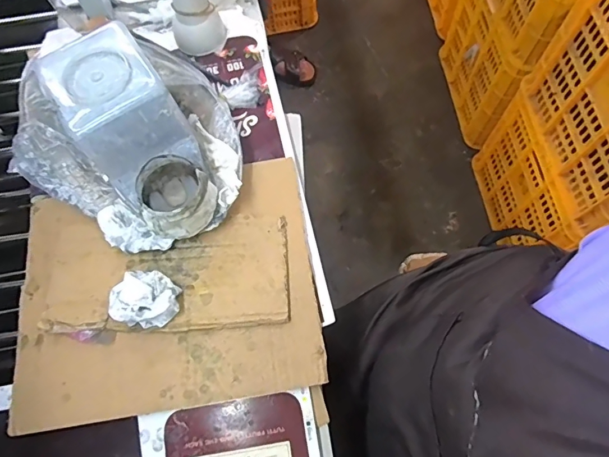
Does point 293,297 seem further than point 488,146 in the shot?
No

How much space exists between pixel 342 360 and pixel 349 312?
62 mm

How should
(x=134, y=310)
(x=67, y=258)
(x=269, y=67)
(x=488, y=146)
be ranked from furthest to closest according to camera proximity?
(x=488, y=146) → (x=269, y=67) → (x=67, y=258) → (x=134, y=310)

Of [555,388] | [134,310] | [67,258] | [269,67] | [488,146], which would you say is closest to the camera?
[555,388]

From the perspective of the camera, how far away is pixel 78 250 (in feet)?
1.588

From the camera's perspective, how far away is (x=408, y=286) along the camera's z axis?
1.707 ft

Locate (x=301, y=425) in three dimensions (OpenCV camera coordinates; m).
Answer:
(-0.003, 0.195, 0.423)

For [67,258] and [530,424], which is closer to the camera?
[530,424]

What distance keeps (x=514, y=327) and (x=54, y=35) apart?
1.970 feet

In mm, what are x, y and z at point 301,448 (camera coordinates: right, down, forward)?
(-3, 215, 418)

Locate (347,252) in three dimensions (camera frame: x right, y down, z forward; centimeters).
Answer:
(13.1, 7.3, 131.8)

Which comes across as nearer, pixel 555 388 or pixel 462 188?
pixel 555 388

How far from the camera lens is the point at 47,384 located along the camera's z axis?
0.434 metres

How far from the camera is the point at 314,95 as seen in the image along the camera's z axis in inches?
59.24

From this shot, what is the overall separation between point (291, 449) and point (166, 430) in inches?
4.97

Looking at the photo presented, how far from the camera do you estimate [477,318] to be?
0.397 meters

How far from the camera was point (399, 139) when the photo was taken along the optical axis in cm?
142.8

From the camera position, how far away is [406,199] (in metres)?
1.334

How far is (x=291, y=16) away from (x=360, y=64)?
1.014ft

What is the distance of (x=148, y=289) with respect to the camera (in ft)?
1.430

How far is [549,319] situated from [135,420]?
0.386 m

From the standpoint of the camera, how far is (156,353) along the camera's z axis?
442 mm

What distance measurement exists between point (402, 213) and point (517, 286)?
935 mm
